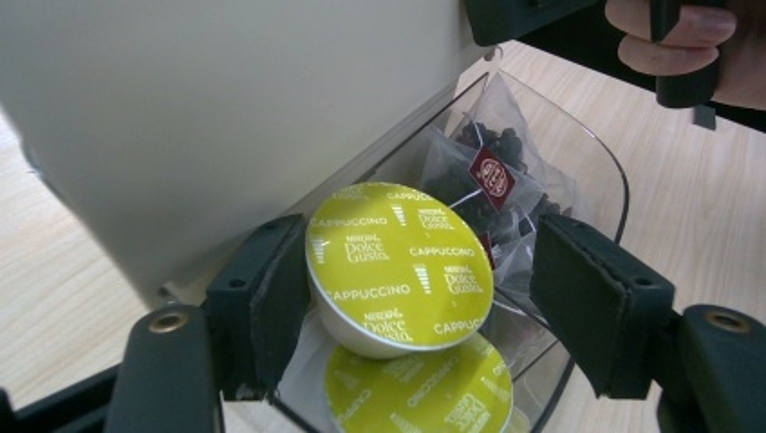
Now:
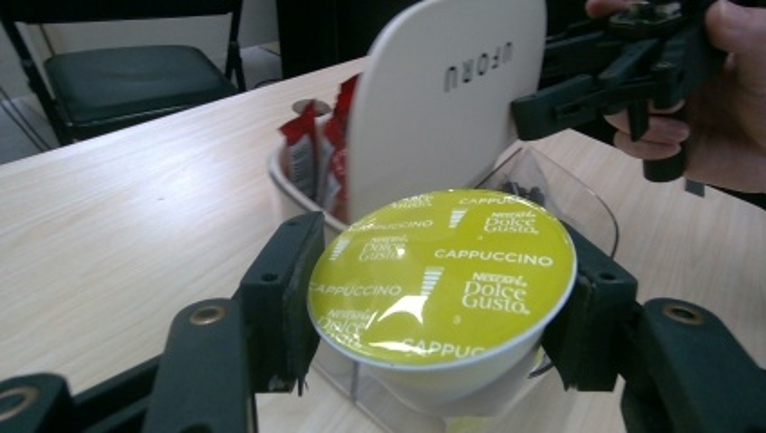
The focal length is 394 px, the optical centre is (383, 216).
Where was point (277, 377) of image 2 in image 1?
on the gripper
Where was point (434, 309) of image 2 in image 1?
moved
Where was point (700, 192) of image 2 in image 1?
[710, 124]
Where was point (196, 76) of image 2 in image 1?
hidden
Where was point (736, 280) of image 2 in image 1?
[756, 230]
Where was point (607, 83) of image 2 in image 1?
out of view
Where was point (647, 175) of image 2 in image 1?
[661, 100]
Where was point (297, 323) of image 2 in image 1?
on the gripper
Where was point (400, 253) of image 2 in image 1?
moved
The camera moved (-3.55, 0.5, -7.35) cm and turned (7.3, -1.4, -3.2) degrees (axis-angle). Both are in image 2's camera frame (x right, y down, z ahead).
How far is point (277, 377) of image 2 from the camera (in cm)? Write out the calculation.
Match in image 1: it moves with the camera, so can't triangulate
Estimated depth: about 7.2 cm
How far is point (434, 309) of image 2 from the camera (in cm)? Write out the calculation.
Match in image 1: it moved, so can't triangulate
Estimated depth: about 6.8 cm
